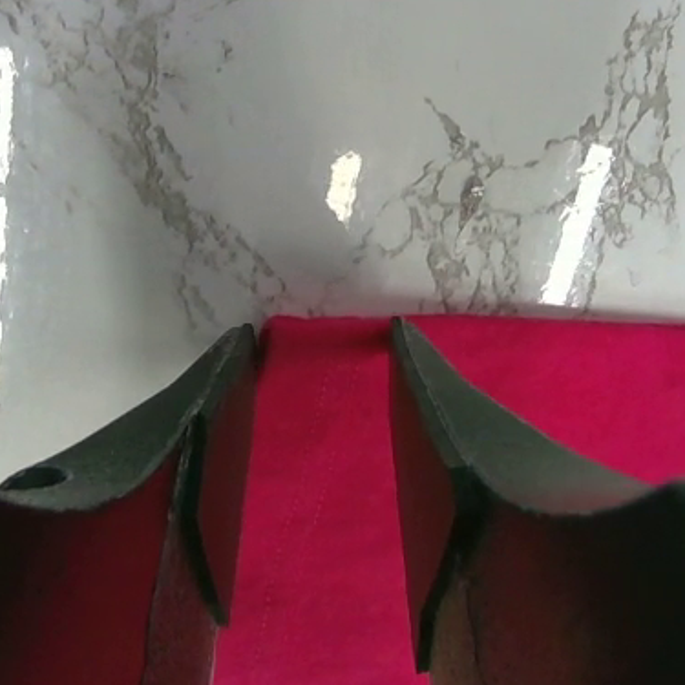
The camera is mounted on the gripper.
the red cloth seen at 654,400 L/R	right
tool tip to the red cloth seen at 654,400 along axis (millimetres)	6
